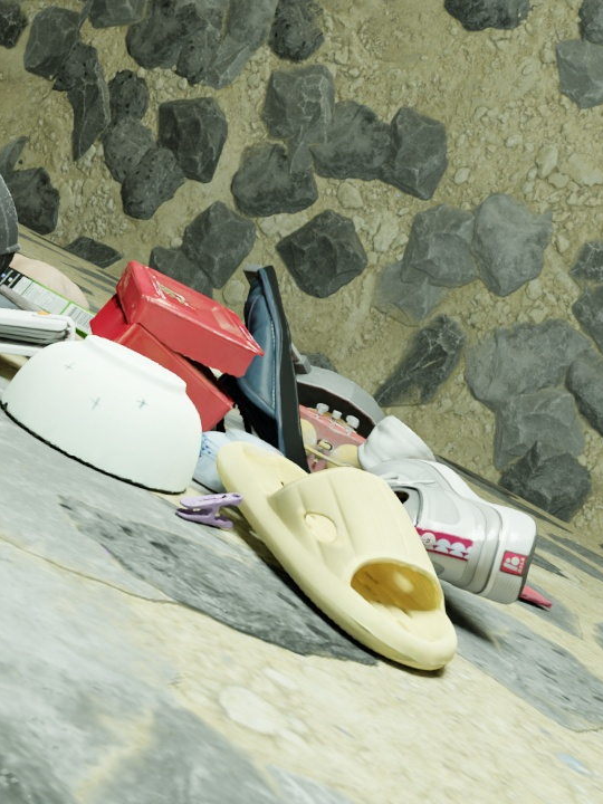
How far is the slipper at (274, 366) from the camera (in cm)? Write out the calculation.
Opposite edges: (268, 265), (297, 465)
Physical size parallel to the image plane ≈ 19.5 cm
Size in pixels = √((297 - 268)² + (465 - 265)²) = 202 px
Focal length ≈ 1020 px
Depth = focal length · physical size / size in pixels = 1020 · 19.5 / 202 = 98.5 cm
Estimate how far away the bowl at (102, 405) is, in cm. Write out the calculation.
Opposite edges: (18, 370), (198, 460)
Physical size parallel to the image plane ≈ 14.9 cm
Size in pixels = √((198 - 18)² + (460 - 370)²) = 201 px
Depth = focal length · physical size / size in pixels = 1020 · 14.9 / 201 = 75.6 cm
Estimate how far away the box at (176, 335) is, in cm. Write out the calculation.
Opposite edges: (107, 300), (232, 406)
Physical size parallel to the image plane ≈ 15.0 cm
Size in pixels = √((232 - 107)² + (406 - 300)²) = 164 px
Depth = focal length · physical size / size in pixels = 1020 · 15.0 / 164 = 93.3 cm
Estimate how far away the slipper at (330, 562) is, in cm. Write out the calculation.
Opposite edges: (245, 442), (435, 671)
Physical size parallel to the image plane ≈ 20.4 cm
Size in pixels = √((435 - 245)² + (671 - 442)²) = 298 px
Depth = focal length · physical size / size in pixels = 1020 · 20.4 / 298 = 69.8 cm
